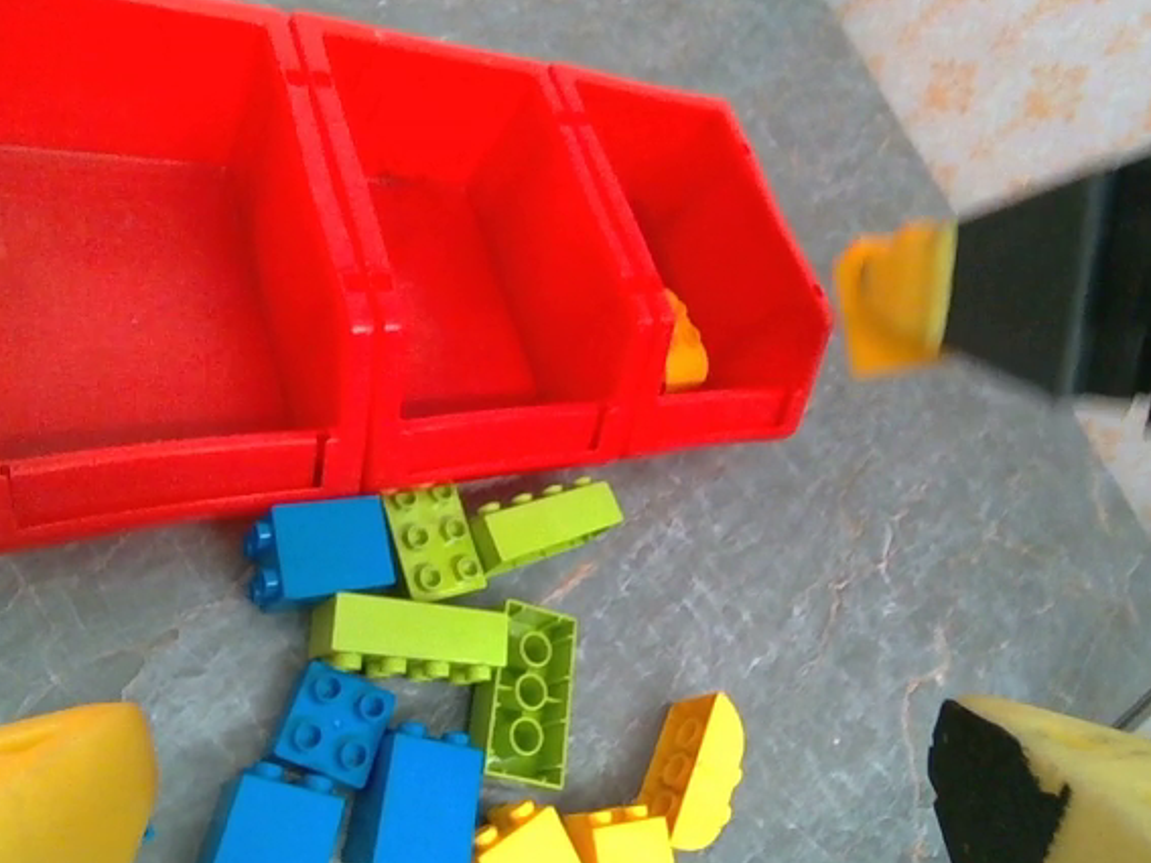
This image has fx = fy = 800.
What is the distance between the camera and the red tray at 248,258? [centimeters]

33.2 centimeters from the camera.

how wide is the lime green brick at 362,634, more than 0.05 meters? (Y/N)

N

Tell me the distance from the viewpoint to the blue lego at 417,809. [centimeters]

Roughly 24.7 centimeters from the viewpoint.

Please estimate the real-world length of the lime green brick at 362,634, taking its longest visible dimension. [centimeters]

Best guess, 6.7 centimeters.

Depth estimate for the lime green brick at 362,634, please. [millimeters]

About 262 millimeters from the camera.

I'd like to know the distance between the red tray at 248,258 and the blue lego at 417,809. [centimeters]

I'd say 22.4 centimeters.

